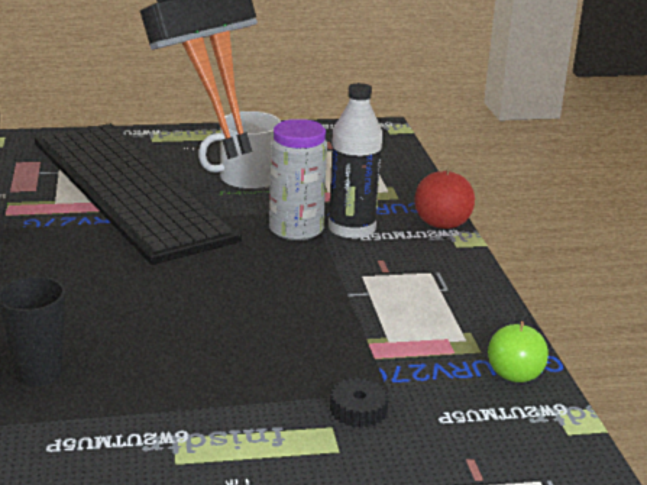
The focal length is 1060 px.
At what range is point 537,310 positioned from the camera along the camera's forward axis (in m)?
2.72

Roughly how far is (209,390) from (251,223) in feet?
1.24

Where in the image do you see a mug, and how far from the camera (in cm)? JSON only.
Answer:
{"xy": [251, 164], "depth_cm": 151.8}

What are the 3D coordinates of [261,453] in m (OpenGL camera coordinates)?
(-0.060, -0.202, -1.021)

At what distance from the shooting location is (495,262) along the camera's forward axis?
4.496 feet

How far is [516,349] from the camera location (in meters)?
1.11

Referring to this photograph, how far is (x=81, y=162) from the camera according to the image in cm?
155.5

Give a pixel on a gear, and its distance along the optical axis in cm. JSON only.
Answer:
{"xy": [359, 403], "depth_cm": 106.6}

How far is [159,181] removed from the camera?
1.50m

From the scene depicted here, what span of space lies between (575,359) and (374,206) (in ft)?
4.21

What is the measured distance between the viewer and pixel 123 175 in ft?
4.97

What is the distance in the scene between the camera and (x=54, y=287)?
109.6cm

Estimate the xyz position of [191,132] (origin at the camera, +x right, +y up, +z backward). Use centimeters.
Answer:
(-21.4, 17.9, -171.1)

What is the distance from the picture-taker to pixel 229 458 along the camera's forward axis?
1014 millimetres
